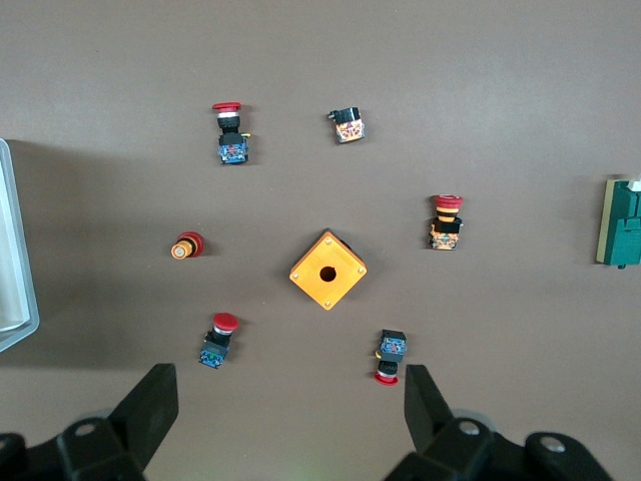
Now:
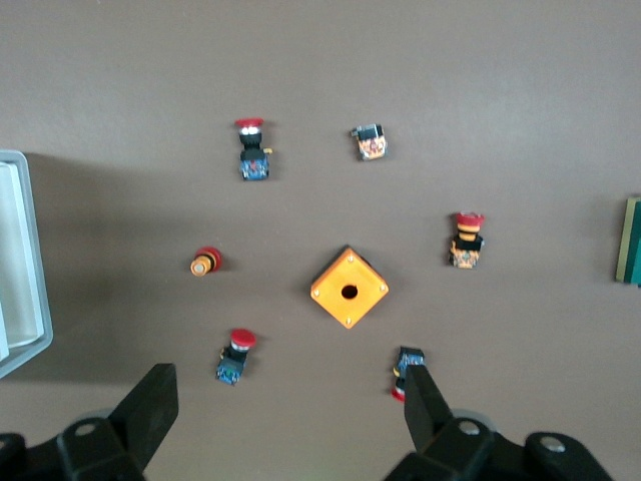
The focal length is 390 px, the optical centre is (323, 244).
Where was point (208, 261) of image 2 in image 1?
[189, 245]
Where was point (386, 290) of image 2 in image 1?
[364, 271]
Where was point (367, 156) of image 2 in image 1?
[344, 139]
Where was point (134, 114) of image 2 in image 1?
[114, 100]
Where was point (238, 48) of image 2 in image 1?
[215, 33]
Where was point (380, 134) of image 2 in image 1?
[357, 118]
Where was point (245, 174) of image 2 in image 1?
[224, 158]
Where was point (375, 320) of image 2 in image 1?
[356, 303]
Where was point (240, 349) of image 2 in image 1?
[223, 333]
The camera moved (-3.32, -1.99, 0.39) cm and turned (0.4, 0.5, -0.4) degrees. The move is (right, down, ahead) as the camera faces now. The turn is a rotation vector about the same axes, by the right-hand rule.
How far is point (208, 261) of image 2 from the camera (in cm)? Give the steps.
Same point in image 1: (189, 245)
Lens distortion: small
Without the rotation = (189, 245) rotated by (-0.4, -0.5, 0.4) degrees = (185, 247)
Disparity in x = 185 − 208 = -23 px
Pixels from centre = 185 − 323 = -138 px
Depth = (focal length × move right − pixels from centre × move ahead) / disparity = (390 × (-3.32) − (-138) × 0.39) / (-23) = (-1294.8 − (-53.82)) / (-23) = -1240.98 / (-23) = 54.0 cm
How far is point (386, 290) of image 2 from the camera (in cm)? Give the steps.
Same point in image 1: (364, 271)
Lens distortion: small
Without the rotation = (364, 271) rotated by (-0.4, -0.5, 0.4) degrees = (360, 274)
Disparity in x = 360 − 386 = -26 px
Pixels from centre = 360 − 323 = 37 px
Depth = (focal length × move right − pixels from centre × move ahead) / disparity = (390 × (-3.32) − 37 × 0.39) / (-26) = (-1294.8 − 14.43) / (-26) = -1309.23 / (-26) = 50.4 cm
